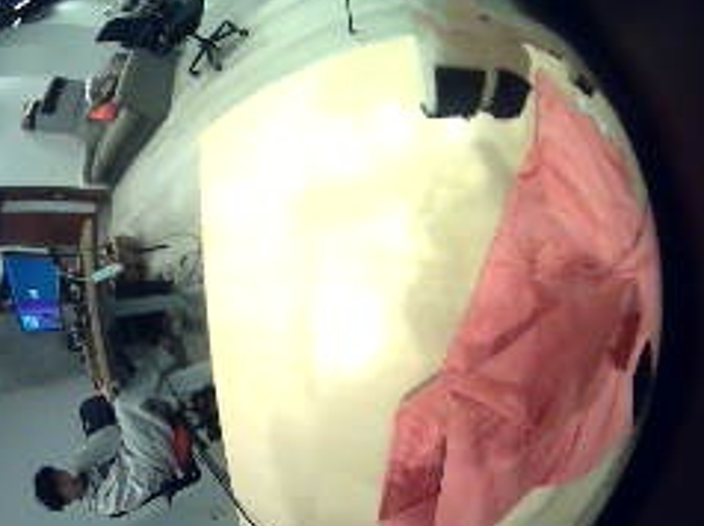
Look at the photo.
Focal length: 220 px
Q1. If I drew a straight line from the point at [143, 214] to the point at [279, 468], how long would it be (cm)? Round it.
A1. ~274 cm

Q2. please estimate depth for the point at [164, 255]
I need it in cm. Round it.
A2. ~146 cm

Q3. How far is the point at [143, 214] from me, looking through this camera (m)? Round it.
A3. ~1.69 m

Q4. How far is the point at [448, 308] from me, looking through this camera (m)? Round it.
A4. ~0.17 m

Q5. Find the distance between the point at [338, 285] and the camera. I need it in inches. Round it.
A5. ~8 in

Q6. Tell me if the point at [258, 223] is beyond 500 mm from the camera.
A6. no

